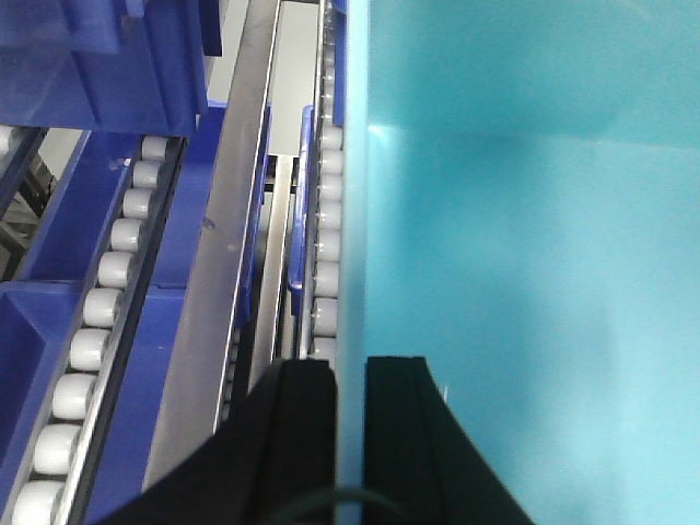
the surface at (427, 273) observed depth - 0.20 m
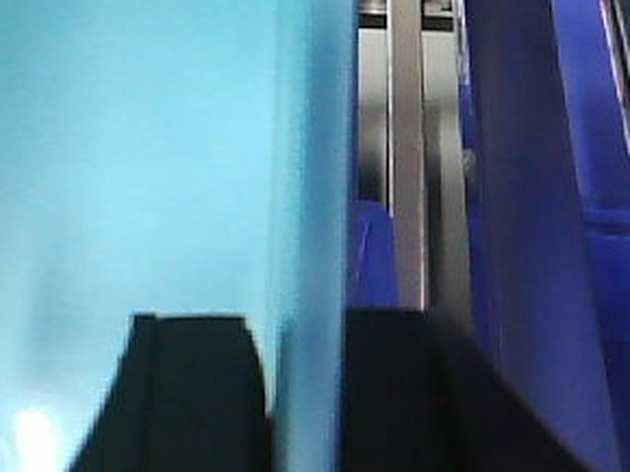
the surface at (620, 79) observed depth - 0.50 m
